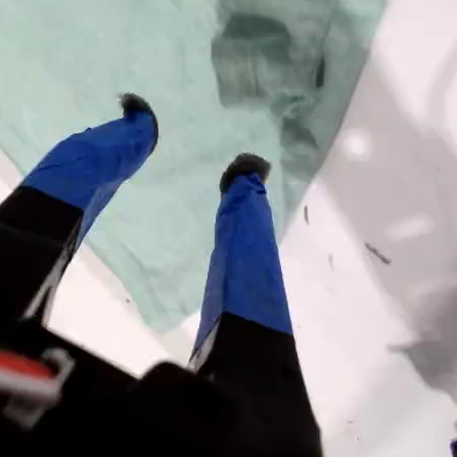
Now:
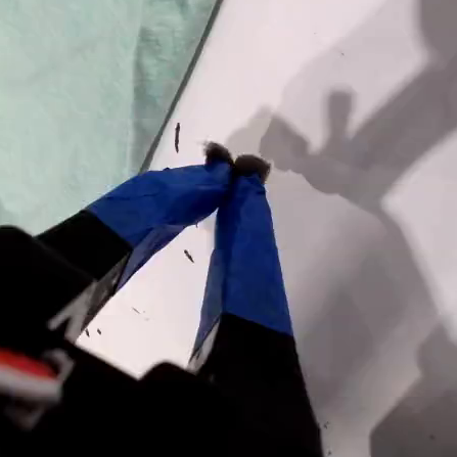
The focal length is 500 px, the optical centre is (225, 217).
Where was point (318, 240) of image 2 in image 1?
[455, 247]
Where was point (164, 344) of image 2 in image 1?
[325, 333]
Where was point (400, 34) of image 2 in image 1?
out of view
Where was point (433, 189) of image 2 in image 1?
out of view
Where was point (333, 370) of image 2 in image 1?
out of view
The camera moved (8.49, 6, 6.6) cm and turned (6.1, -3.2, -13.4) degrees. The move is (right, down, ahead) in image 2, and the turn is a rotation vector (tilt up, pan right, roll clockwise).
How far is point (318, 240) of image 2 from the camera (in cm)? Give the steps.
In image 1: (455, 247)
Lens distortion: small
Without the rotation = (455, 247) rotated by (-6.1, 3.2, 13.4) degrees = (474, 361)
Parallax in x = 474 - 318 = 156 px
Pixels from centre = 474 - 225 = 249 px
Depth = (focal length * move right - pixels from centre * move ahead) / parallax = (500 * 8.49 - 249 * 6.6) / 156 = (4245 - 1643.4) / 156 = 2601.6 / 156 = 16.7 cm
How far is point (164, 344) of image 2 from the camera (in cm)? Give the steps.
In image 1: (325, 333)
Lens distortion: small
Without the rotation = (325, 333) rotated by (-6.1, 3.2, 13.4) degrees = (321, 417)
Parallax in x = 321 - 164 = 157 px
Pixels from centre = 321 - 225 = 96 px
Depth = (focal length * move right - pixels from centre * move ahead) / parallax = (500 * 8.49 - 96 * 6.6) / 157 = (4245 - 633.6) / 157 = 3611.4 / 157 = 23.0 cm
